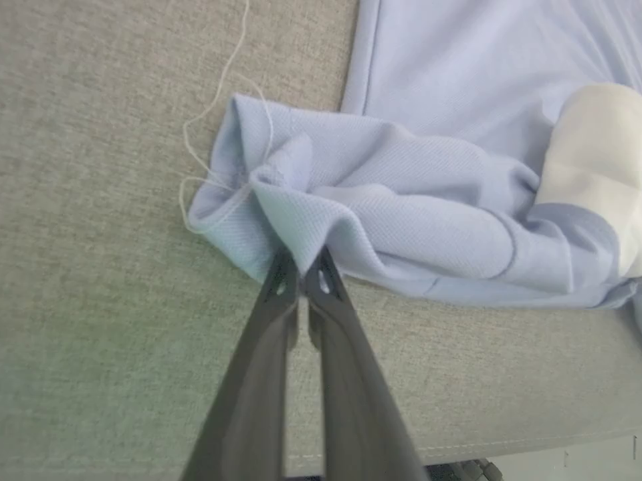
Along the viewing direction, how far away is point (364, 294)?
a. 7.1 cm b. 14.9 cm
b. 14.9 cm

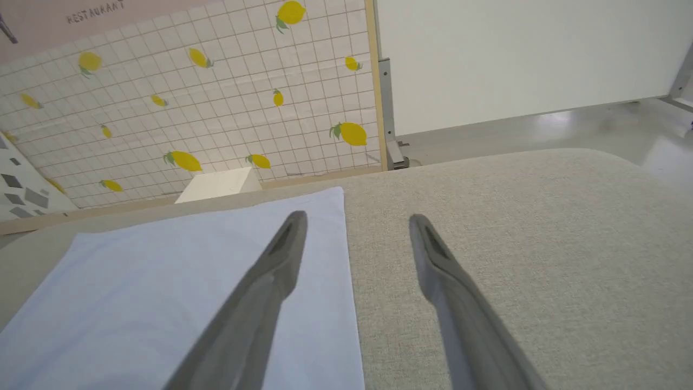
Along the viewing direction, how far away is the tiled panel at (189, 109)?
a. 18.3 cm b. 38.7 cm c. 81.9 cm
c. 81.9 cm

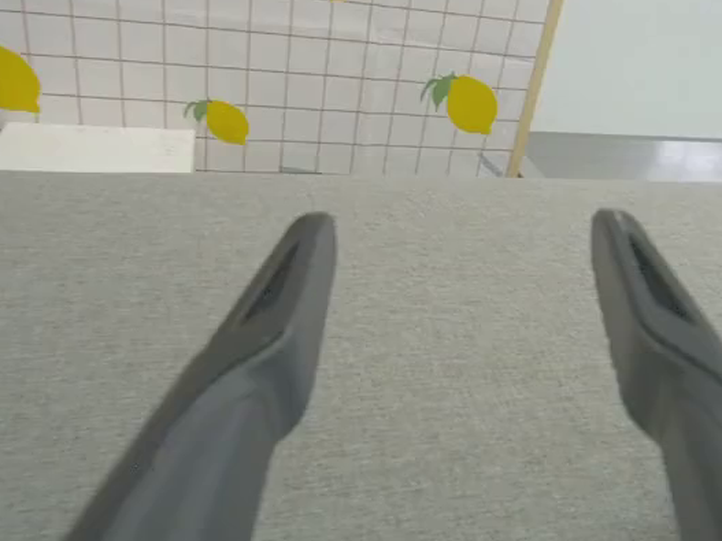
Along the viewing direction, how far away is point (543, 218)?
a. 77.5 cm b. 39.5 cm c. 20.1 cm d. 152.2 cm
b. 39.5 cm

